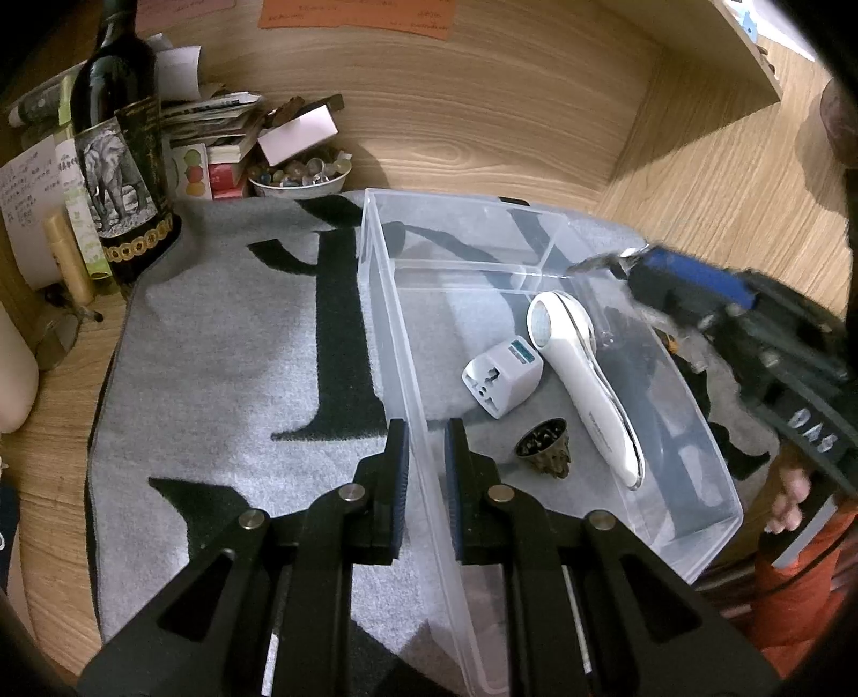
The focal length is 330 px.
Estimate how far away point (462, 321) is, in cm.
24.1
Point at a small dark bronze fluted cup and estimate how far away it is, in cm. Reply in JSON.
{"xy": [545, 447], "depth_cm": 17.3}
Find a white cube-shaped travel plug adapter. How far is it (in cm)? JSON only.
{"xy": [501, 378], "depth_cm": 16.8}
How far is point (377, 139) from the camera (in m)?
0.332
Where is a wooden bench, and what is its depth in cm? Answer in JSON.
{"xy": [482, 124], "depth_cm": 34.4}
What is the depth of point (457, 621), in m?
0.068
